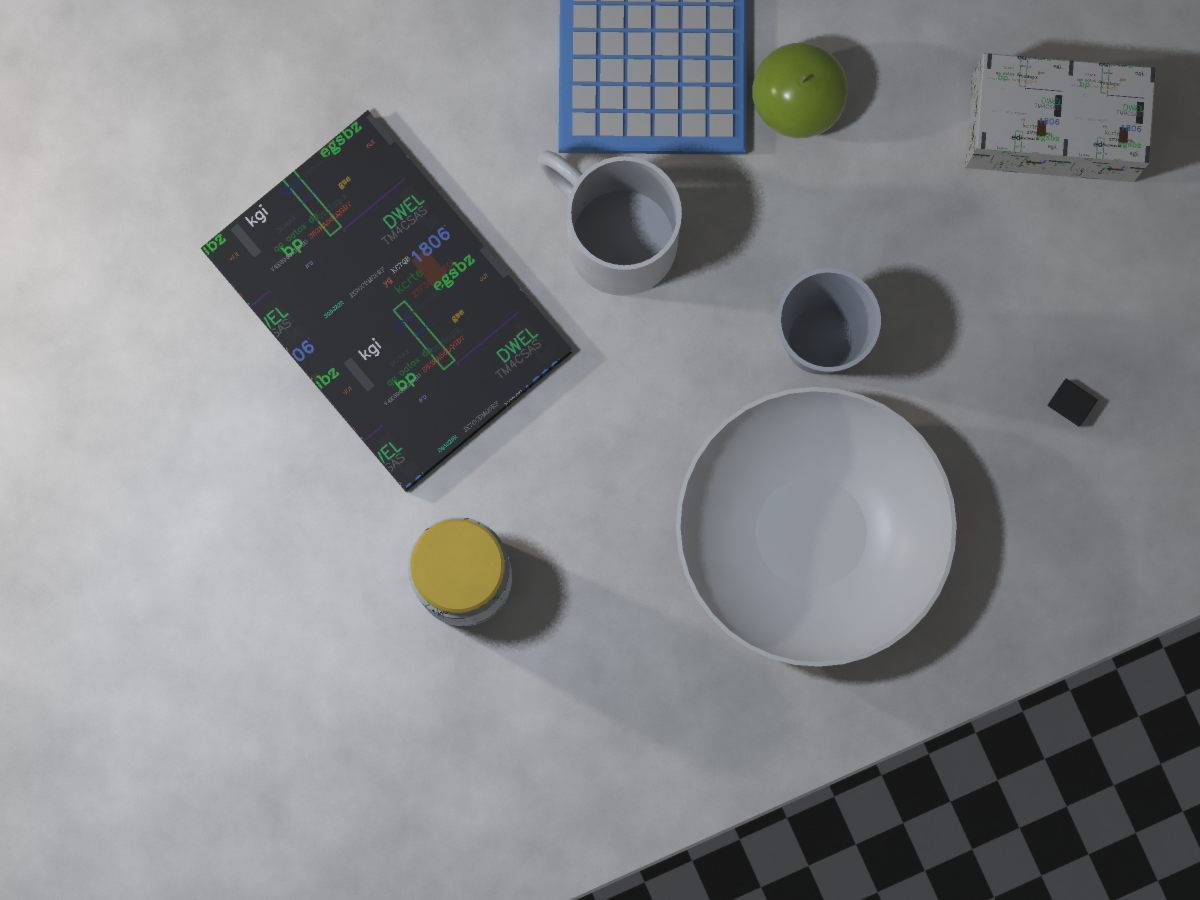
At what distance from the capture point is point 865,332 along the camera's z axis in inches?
92.43

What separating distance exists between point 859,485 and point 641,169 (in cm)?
26.8

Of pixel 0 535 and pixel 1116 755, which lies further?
pixel 1116 755

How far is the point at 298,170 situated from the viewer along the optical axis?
2399mm

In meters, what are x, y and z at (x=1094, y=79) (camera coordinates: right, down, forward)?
(0.335, -0.251, 2.352)

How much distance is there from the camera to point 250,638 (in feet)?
7.809

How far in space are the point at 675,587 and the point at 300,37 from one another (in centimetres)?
46.5

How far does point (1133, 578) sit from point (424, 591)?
0.496 meters

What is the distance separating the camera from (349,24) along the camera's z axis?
2427 mm

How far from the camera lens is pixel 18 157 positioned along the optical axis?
7.928 ft

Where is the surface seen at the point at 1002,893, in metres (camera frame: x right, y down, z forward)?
(0.382, 0.421, 3.297)

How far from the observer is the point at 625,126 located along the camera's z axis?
2406 millimetres

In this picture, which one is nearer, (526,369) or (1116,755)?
(526,369)

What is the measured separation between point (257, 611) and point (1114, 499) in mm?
594

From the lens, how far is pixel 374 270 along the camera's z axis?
2.391 meters

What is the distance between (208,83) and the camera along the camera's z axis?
242.2 centimetres
